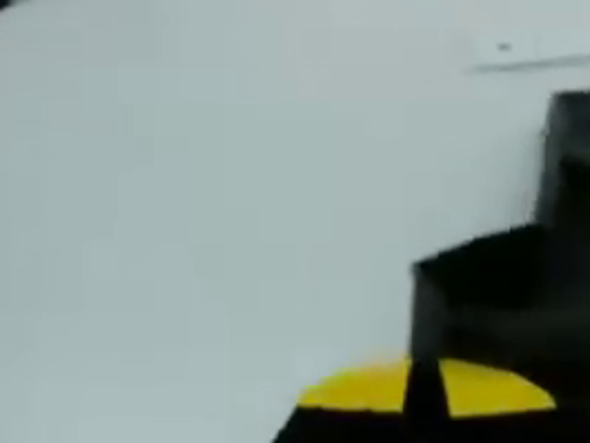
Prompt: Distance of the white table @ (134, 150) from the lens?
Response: In this image, the depth of the white table @ (134, 150) is roughly 30.5 centimetres.

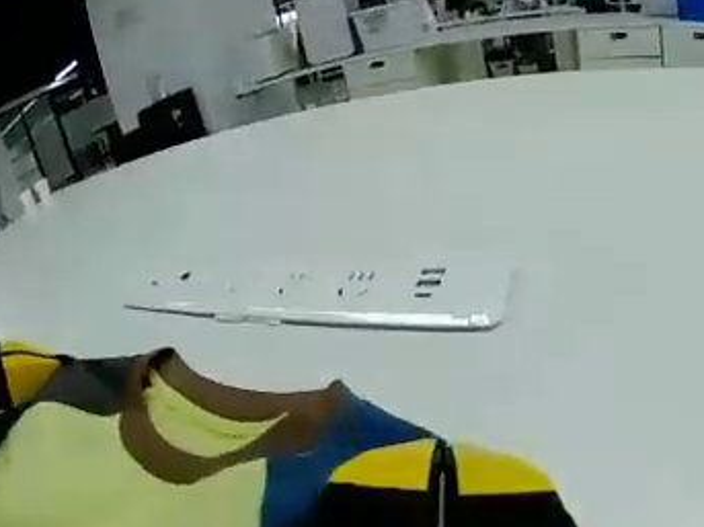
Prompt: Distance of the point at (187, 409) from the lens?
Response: In this image, the depth of the point at (187, 409) is roughly 19.3 centimetres.

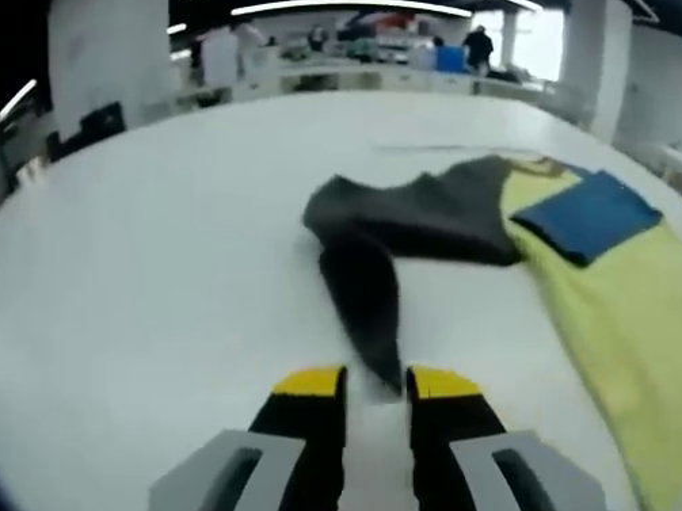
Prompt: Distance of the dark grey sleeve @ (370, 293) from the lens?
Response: In this image, the depth of the dark grey sleeve @ (370, 293) is roughly 16.8 centimetres.

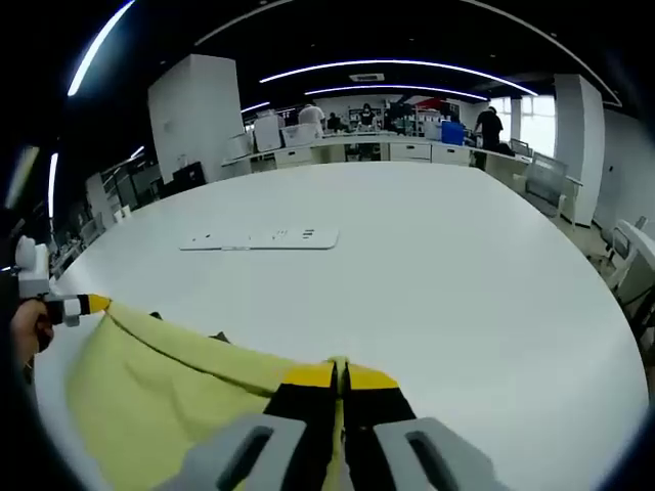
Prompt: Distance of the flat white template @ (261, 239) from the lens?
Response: In this image, the depth of the flat white template @ (261, 239) is roughly 30.1 centimetres.

